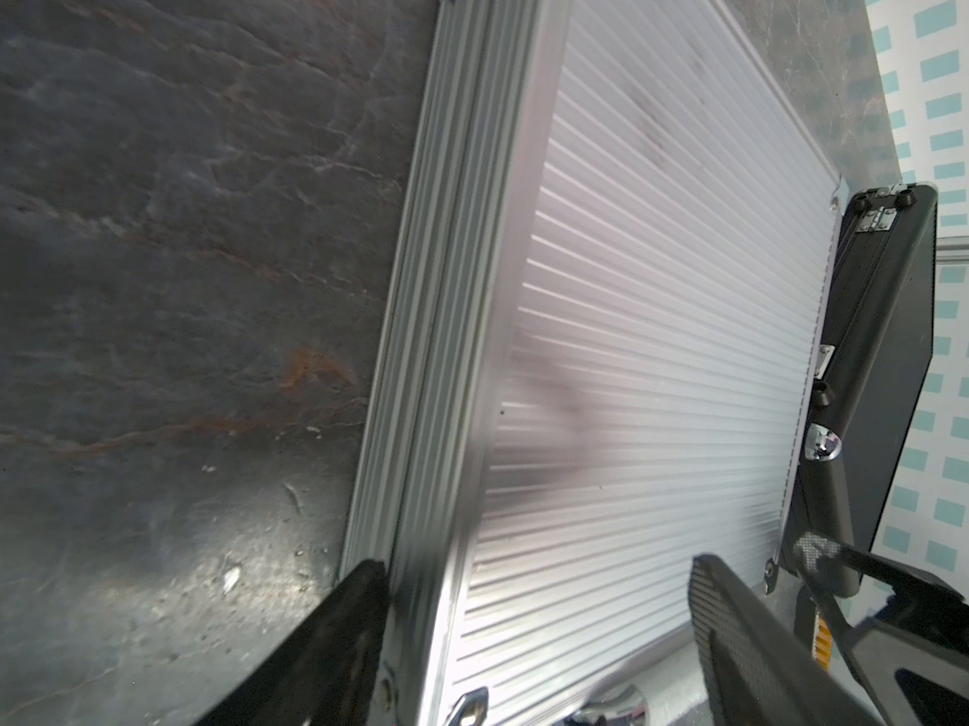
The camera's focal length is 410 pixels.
Question: How far does the TCP still need to travel forward to reach the level of the black case near <880, 308>, in centimeters? Reply in plain English.
Answer: Approximately 21.5 cm.

Question: The black case near <880, 308> on the left side of the tool? (yes/no)
Answer: No

